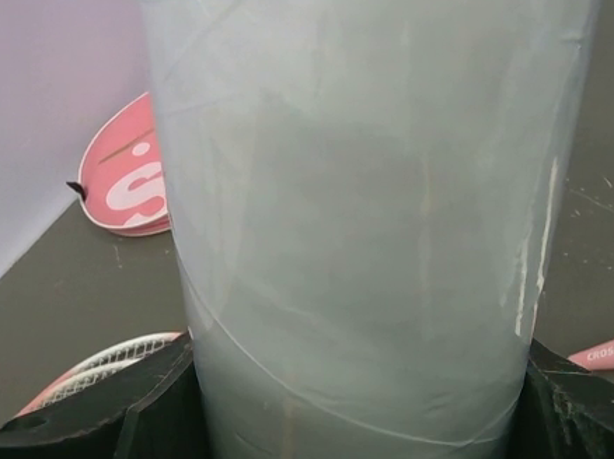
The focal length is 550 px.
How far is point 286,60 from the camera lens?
6.5 centimetres

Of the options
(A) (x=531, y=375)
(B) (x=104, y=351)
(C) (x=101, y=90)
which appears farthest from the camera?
(C) (x=101, y=90)

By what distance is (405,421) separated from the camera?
0.259ft

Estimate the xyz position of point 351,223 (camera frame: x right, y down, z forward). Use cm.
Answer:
(0.6, -0.1, 6.9)

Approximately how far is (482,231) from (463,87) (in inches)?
0.76

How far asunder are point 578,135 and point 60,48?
0.559m

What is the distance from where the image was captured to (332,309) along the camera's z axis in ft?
0.240

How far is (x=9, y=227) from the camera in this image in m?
0.663

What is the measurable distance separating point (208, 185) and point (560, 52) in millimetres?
48

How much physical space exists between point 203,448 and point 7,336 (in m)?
0.540

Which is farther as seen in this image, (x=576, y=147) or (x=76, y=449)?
(x=576, y=147)

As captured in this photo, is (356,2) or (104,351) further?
(104,351)

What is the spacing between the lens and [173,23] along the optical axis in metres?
0.070

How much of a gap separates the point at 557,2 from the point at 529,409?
0.222 feet

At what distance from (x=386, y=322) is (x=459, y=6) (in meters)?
0.040

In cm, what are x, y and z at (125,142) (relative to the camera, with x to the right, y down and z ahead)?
(-20.8, -10.0, 65.4)

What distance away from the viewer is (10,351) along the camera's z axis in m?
0.553

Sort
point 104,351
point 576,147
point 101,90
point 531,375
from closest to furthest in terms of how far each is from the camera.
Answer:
point 531,375, point 576,147, point 104,351, point 101,90

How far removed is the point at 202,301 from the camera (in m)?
0.085

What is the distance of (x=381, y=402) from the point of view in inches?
3.05

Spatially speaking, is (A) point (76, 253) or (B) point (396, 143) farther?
(A) point (76, 253)

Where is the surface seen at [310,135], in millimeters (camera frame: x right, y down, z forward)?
(1, -11, 66)

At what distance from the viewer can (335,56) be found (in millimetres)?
63
